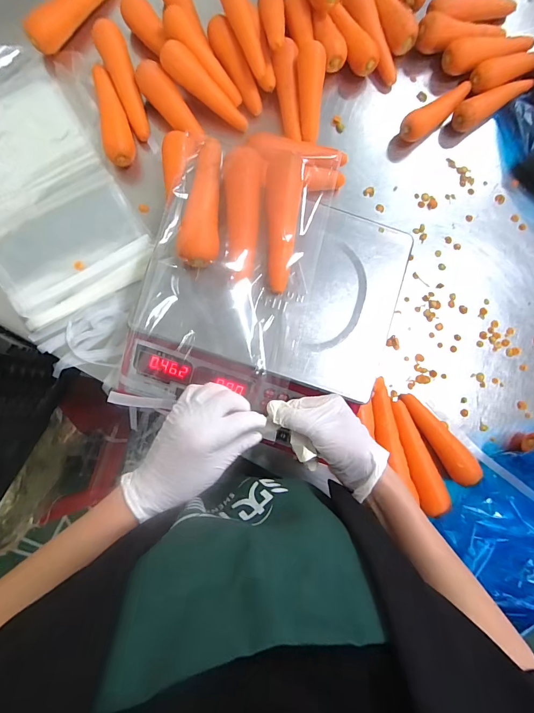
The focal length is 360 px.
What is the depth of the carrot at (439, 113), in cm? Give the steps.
Edge pixels: (399, 138), (471, 85)
Real size ≈ 14.3 cm
Size in the image = √((471 - 399)² + (138 - 85)²) = 89 px
Distance = focal length × real size / size in the image = 360 × 14.3 / 89 = 57.8 cm
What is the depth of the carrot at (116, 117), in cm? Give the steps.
Edge pixels: (100, 65), (124, 169)
Real size ≈ 15.6 cm
Size in the image = √((124 - 100)² + (169 - 65)²) = 107 px
Distance = focal length × real size / size in the image = 360 × 15.6 / 107 = 52.5 cm
